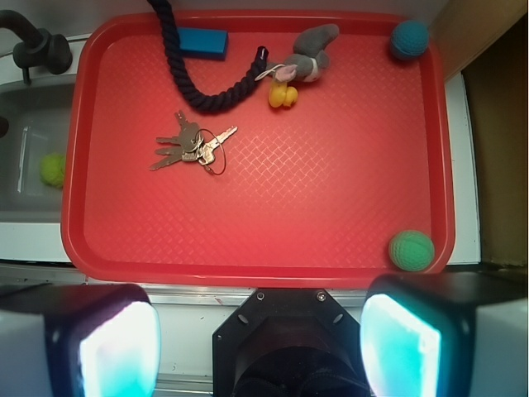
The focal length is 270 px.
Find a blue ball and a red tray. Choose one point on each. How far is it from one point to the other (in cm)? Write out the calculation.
Blue ball: at (408, 39), depth ≈ 27.7 cm
Red tray: at (331, 206), depth ≈ 30.3 cm
Difference in the image plane ≈ 19.8 cm
Depth difference = 30.3 − 27.7 = 2.6 cm
Straight-line distance = √(difference in the image plane² + depth difference²) = √(19.8² + 2.6²) = 20.0 cm
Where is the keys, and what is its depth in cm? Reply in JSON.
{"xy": [188, 146], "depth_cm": 30.7}
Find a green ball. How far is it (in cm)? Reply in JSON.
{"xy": [412, 251], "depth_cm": 27.2}
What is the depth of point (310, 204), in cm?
30.4
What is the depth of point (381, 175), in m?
0.302
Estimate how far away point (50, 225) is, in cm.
32.5
